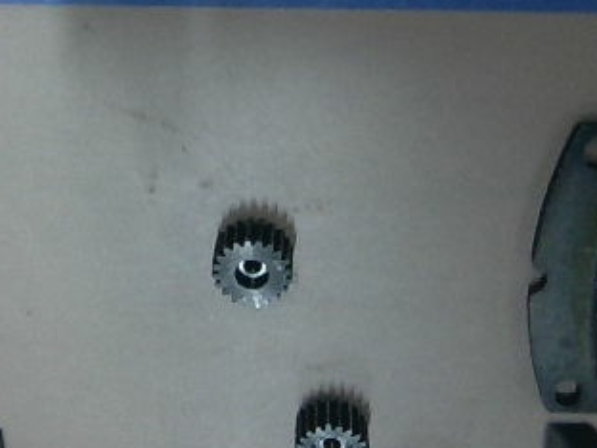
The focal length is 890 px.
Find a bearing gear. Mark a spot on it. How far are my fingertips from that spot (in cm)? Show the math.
Where the fingertips would meet: pixel (269, 446), depth ≈ 16.0 cm
Bearing gear: pixel (333, 425), depth ≈ 25.8 cm
Forward = object depth - fingertip depth = 25.8 - 16.0 = 9.8 cm
Right of the fingertips ≈ 2.6 cm
Down from the fingertips ≈ 2.9 cm
Total distance = sqrt(forward^2 + right^2 + down^2) = sqrt(9.8^2 + 2.6^2 + 2.9^2) = 10.5 cm
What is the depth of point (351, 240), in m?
0.244
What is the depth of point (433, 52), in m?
0.220
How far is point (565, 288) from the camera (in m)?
0.234
